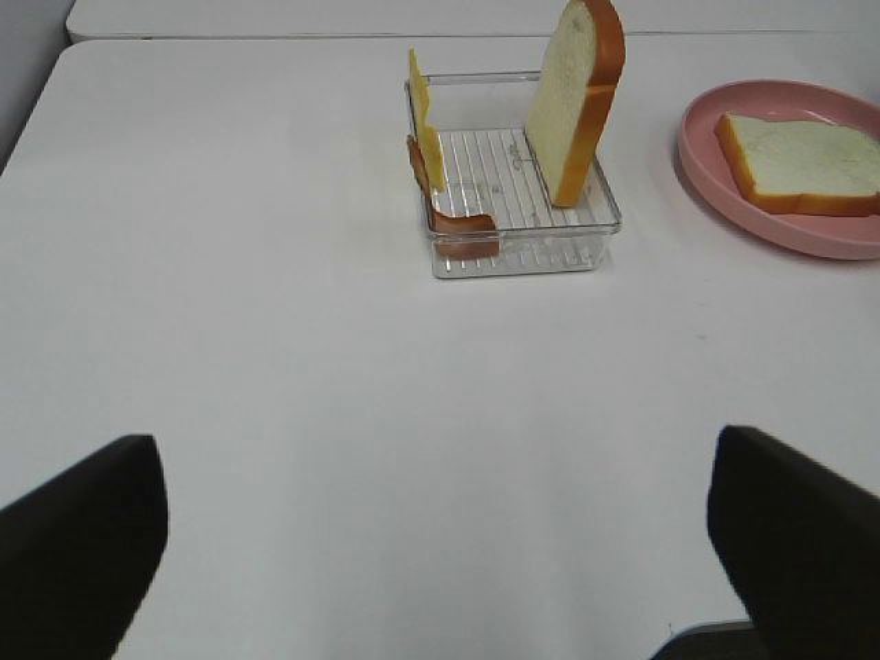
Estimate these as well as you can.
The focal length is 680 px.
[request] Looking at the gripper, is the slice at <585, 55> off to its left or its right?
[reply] right
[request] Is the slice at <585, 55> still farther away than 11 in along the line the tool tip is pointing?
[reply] yes
